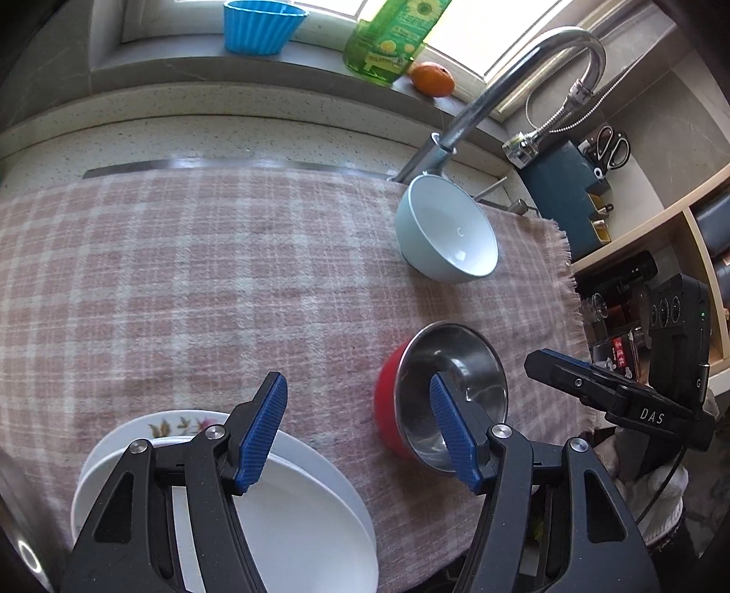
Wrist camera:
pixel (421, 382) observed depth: 22 centimeters
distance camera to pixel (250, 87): 25 centimeters
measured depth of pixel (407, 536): 17 centimeters
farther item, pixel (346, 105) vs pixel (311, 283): pixel (346, 105)
